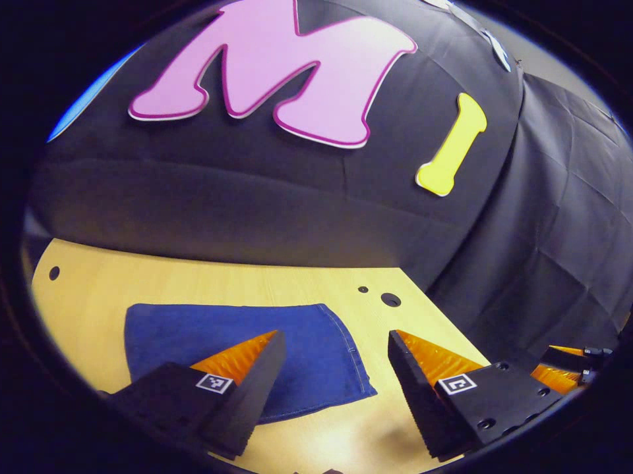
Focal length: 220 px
distance camera to the wooden table at x=180, y=283: 383 millimeters
point x=496, y=334 depth estimate: 440 millimeters
estimated 3D distance, the wooden table at x=180, y=283 to point x=503, y=341: 972 millimeters
point x=503, y=341 depth from viewpoint: 415 millimeters
point x=248, y=269 depth value: 470 millimeters
farther from camera (point x=201, y=172 vs point x=271, y=246): point x=271, y=246
